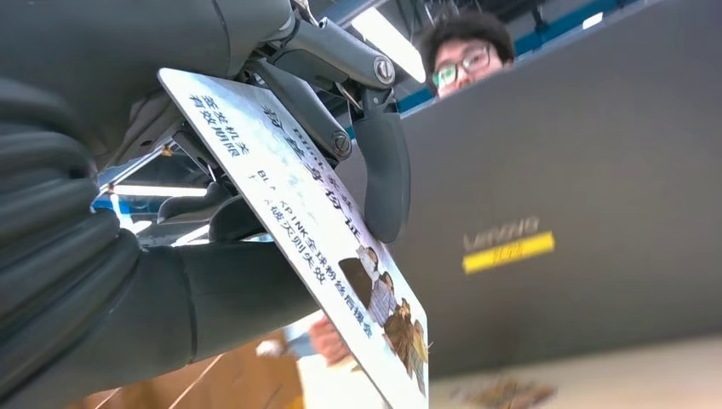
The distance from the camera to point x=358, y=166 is 32 cm.
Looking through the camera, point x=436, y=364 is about 35 cm away.
